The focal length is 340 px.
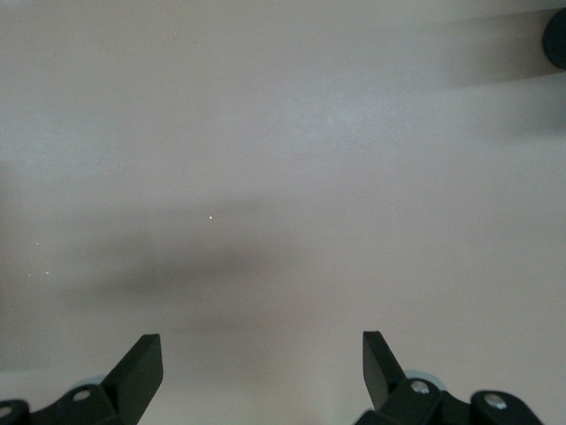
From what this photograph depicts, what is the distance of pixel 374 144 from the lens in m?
0.563

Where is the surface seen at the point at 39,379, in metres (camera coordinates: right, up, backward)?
(-0.463, -0.311, -0.638)

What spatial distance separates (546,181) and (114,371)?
677mm

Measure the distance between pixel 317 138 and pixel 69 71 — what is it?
41.6cm

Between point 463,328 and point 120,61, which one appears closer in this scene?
point 120,61

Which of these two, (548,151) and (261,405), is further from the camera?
(261,405)

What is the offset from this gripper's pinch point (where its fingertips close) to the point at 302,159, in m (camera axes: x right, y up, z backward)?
(0.039, 0.149, -0.405)

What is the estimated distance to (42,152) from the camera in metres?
0.570

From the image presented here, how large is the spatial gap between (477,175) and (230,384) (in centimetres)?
57.5

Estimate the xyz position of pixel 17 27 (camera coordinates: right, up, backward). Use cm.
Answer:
(-42.4, 29.5, -53.9)

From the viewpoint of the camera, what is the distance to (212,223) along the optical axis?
587 mm

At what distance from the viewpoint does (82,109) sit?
55.8 cm

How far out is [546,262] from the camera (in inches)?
23.32

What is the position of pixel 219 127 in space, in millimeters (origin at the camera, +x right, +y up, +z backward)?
(-107, 142, -561)

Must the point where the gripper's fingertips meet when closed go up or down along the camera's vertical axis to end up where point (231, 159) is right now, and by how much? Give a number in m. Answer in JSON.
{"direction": "up", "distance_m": 0.149}

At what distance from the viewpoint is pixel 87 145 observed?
1.863ft

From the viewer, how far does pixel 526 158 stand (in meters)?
0.564

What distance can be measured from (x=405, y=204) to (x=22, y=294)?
69.7 centimetres

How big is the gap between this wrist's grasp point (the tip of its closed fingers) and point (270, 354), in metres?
0.503

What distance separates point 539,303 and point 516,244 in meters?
0.120

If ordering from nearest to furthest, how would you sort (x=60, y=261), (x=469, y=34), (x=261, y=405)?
(x=469, y=34)
(x=60, y=261)
(x=261, y=405)

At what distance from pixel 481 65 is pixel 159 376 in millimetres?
616

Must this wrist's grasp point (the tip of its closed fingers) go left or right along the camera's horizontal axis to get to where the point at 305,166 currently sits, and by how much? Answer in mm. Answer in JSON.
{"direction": "right", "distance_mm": 45}

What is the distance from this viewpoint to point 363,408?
2.110 feet

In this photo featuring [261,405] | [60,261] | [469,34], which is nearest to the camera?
[469,34]

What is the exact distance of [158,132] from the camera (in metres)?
0.563

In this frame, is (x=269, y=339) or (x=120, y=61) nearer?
(x=120, y=61)
